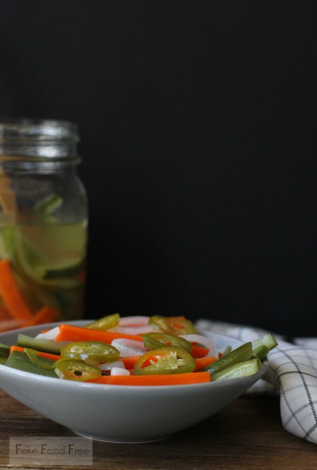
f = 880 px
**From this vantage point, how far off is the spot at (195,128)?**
78.9 cm

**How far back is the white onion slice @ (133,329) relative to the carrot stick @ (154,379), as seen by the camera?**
9.2 cm

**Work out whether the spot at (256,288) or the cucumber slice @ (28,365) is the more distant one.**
the spot at (256,288)

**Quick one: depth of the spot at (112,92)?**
78.6 cm

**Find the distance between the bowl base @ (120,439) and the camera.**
53.7 cm

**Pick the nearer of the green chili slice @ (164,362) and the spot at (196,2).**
the green chili slice @ (164,362)

